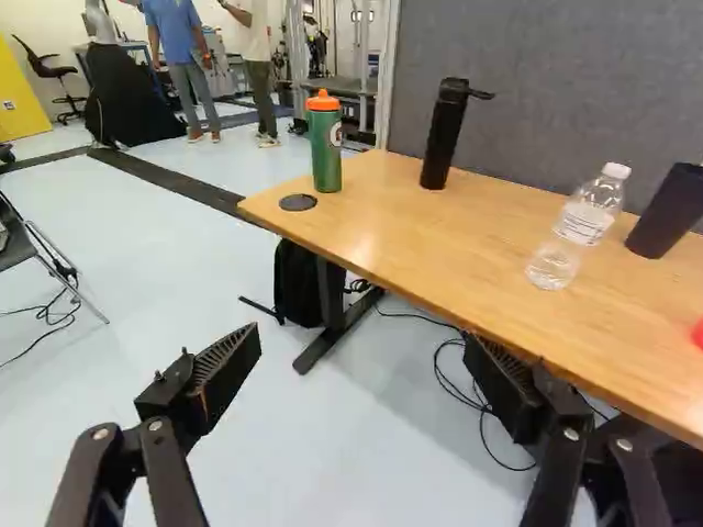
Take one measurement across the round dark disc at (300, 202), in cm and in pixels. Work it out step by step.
Actual size ≈ 8.7 cm
Edges: (279, 202), (316, 202)
Apparent size = 316 - 279 = 37 px
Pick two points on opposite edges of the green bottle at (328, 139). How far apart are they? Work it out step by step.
Actual size ≈ 6.7 cm
Edges: (311, 141), (340, 139)
Apparent size = √((340 - 311)² + (141 - 139)²) = 29 px
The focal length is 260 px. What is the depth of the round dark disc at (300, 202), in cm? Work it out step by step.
Depth = focal length · actual size / apparent size = 260 · 8.7 / 37 = 61.1 cm
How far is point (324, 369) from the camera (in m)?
1.021
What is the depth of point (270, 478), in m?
0.760
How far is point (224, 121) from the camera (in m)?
4.140
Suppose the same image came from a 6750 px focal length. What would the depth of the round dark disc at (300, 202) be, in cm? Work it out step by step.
Depth = focal length · actual size / apparent size = 6750 · 8.7 / 37 = 1587.2 cm
